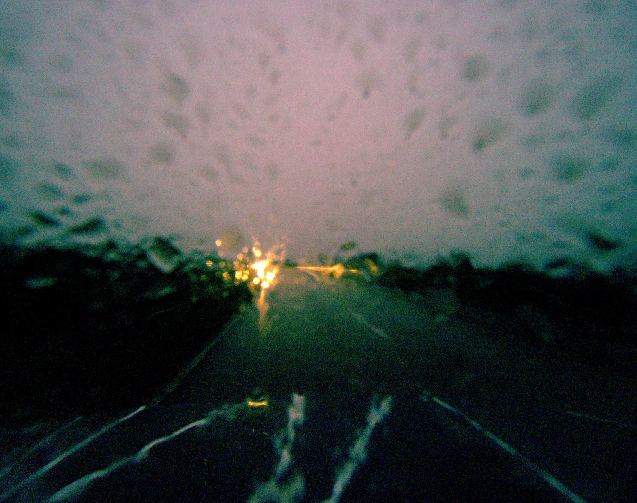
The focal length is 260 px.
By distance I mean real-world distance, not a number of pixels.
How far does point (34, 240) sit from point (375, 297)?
57.2 metres

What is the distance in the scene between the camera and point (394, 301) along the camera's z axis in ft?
33.5

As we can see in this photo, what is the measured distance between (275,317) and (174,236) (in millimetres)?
51759

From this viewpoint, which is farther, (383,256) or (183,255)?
(383,256)

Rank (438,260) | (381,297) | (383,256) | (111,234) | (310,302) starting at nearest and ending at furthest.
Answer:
(310,302)
(381,297)
(111,234)
(383,256)
(438,260)

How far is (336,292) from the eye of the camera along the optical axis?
13.7 metres

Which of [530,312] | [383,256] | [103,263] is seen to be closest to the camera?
[530,312]

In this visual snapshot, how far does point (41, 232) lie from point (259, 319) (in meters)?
56.5

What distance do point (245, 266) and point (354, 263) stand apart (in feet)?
99.6

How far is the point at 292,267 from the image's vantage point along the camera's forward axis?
64.7m

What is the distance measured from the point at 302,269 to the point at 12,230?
135 feet

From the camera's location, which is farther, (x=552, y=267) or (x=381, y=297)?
(x=552, y=267)

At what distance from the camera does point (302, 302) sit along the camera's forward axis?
10.4 metres

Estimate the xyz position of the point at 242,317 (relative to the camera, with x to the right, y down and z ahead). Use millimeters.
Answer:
(-2384, 2071, 7981)

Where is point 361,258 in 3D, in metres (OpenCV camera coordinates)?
(11.49, 2.07, 73.52)

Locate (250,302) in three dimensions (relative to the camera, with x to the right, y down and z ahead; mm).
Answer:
(-2944, 2206, 11111)

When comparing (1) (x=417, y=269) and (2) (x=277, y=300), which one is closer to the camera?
(2) (x=277, y=300)

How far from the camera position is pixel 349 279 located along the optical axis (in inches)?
864

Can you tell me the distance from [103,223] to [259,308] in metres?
42.6

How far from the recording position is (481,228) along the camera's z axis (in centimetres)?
238

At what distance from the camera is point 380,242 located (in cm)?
298

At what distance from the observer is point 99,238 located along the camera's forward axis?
36563mm

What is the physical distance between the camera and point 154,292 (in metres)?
22.8
